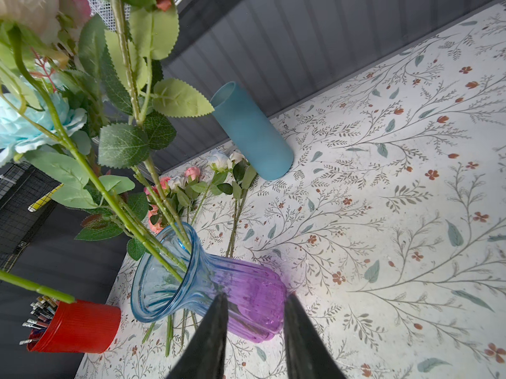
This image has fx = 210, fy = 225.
After turning this image a quarter turn counterclockwise, is the red pencil cup located at [84, 325] below or above the teal cylinder vase located at [253, 133]?
below
From the camera's angle, does the red pencil cup located at [84, 325] head right if it's pushed at the teal cylinder vase located at [253, 133]?
yes
